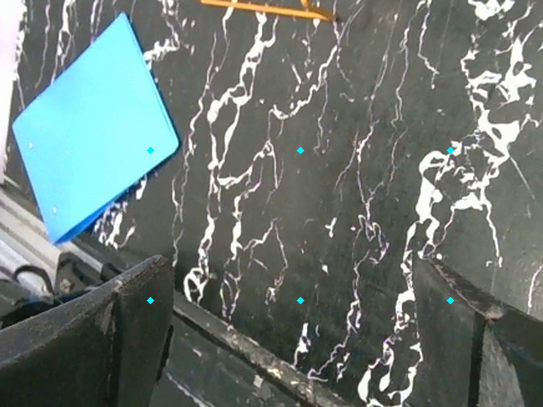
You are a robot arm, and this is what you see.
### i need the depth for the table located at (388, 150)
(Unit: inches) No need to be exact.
Roughly 16 inches

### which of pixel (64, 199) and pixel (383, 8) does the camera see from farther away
Pixel (64, 199)

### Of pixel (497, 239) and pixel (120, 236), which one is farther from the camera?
Pixel (120, 236)

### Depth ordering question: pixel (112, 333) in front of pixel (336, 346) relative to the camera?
Yep

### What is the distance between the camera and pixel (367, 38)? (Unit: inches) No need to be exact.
Roughly 16 inches

